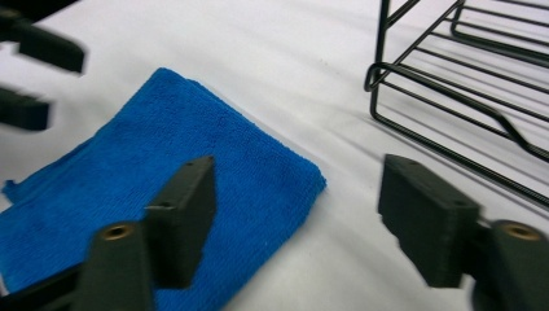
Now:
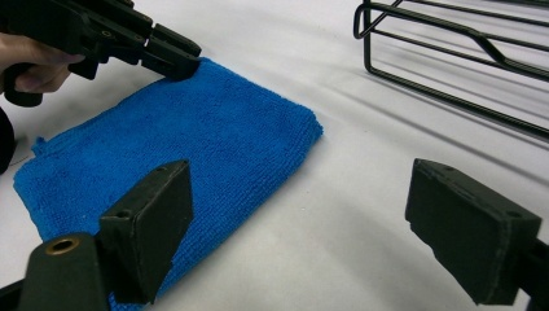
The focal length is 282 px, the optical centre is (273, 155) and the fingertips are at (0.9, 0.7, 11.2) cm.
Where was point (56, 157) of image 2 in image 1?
[30, 206]
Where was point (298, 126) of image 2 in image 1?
[302, 183]
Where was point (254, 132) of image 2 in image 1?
[253, 184]
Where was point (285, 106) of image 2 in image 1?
[288, 159]
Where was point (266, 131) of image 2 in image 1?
[266, 183]
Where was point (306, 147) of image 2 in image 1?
[310, 205]
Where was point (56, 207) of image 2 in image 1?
[29, 270]
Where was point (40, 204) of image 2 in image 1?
[12, 268]
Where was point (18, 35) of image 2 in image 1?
out of view
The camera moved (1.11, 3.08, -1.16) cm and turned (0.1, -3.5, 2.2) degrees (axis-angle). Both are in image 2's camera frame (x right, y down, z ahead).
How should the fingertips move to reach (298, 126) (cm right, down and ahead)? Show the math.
Match in image 1: (302, 183)
Lens distortion: small
Corrected for the turn = (302, 183) rotated by (-0.1, 3.5, -2.2) degrees = (321, 182)
Parallax in y = 182 − 126 = 56 px
Pixels from centre = 182 − 155 = 27 px
Depth = (focal length × move down − pixels from centre × move ahead) / parallax = (282 × 3.08 − 27 × (-1.16)) / 56 = (868.56 − (-31.32)) / 56 = 899.88 / 56 = 16.1 cm
Right of the camera = (x − centre x) × depth / focal length = (298 − 273) × 16.1 / 282 = 1.4 cm
Down from the camera = (y − centre y) × depth / focal length = (126 − 155) × 16.1 / 282 = -1.7 cm
From the fingertips = (right, down, depth) − fingertips = (1.4, -1.7, 16.1) − (0.9, 0.7, 11.2) = (0.5, -2.4, 4.9) cm
Is that point where the fingertips would close? no
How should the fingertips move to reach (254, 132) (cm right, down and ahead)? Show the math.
Match in image 1: (253, 184)
Lens distortion: small
Corrected for the turn = (253, 184) rotated by (-0.1, 3.5, -2.2) degrees = (271, 185)
Parallax in y = 185 − 132 = 53 px
Pixels from centre = 185 − 155 = 30 px
Depth = (focal length × move down − pixels from centre × move ahead) / parallax = (282 × 3.08 − 30 × (-1.16)) / 53 = (868.56 − (-34.8)) / 53 = 903.36 / 53 = 17.0 cm
Right of the camera = (x − centre x) × depth / focal length = (254 − 273) × 17.0 / 282 = -1.1 cm
Down from the camera = (y − centre y) × depth / focal length = (132 − 155) × 17.0 / 282 = -1.4 cm
From the fingertips = (right, down, depth) − fingertips = (-1.1, -1.4, 17.0) − (0.9, 0.7, 11.2) = (-2.0, -2.1, 5.8) cm
Is that point where the fingertips would close? no
